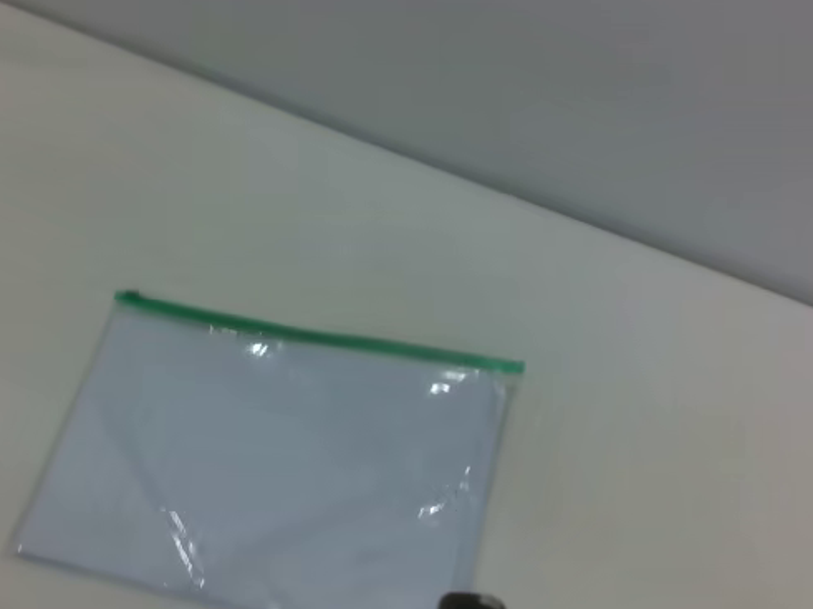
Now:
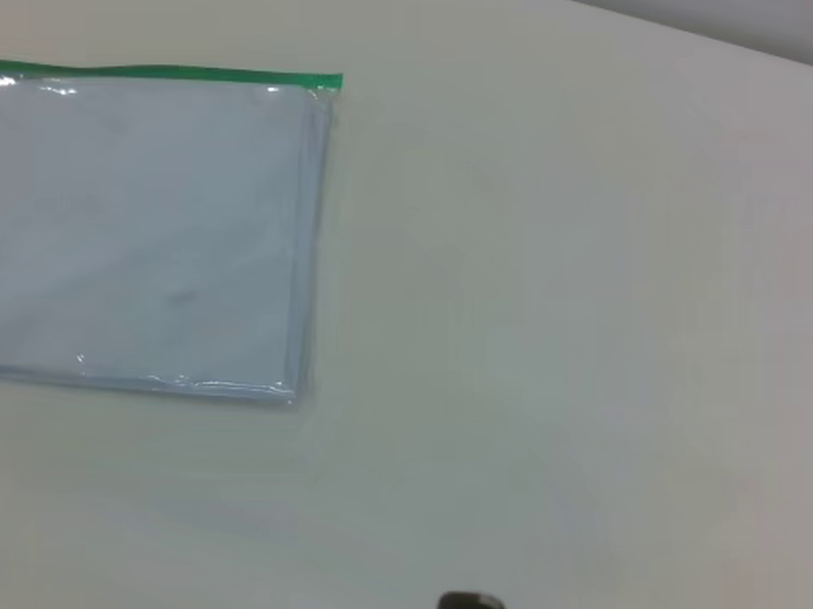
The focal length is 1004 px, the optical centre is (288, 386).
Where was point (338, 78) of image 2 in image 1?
[520, 366]
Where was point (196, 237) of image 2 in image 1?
[383, 504]
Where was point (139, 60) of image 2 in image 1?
[358, 332]
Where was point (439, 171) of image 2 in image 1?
[598, 469]
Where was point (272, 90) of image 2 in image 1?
[464, 371]
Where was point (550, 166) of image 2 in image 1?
[700, 476]
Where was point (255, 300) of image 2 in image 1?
[424, 571]
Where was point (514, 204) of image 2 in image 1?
[660, 510]
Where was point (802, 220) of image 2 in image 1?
out of view
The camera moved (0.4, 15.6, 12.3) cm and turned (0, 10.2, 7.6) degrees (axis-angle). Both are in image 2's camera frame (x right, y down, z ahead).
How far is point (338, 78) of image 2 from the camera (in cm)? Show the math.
In image 1: (520, 366)
Lens distortion: small
Without the rotation = (520, 366) rotated by (0, -10.2, -7.6) degrees = (333, 348)
Disparity in y = 348 - 78 = 270 px
Pixels from centre = 348 - 386 = -38 px
Depth = (focal length * move down - pixels from centre * move ahead) / disparity = (1004 * 15.6 - (-38) * 12.3) / 270 = (15662.4 - (-467.4)) / 270 = 16129.8 / 270 = 59.7 cm
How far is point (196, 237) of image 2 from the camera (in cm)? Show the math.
In image 1: (383, 504)
Lens distortion: small
Without the rotation = (383, 504) rotated by (0, -10.2, -7.6) degrees = (219, 502)
Disparity in y = 502 - 237 = 265 px
Pixels from centre = 502 - 386 = 116 px
Depth = (focal length * move down - pixels from centre * move ahead) / disparity = (1004 * 15.6 - 116 * 12.3) / 265 = (15662.4 - 1426.8) / 265 = 14235.6 / 265 = 53.7 cm
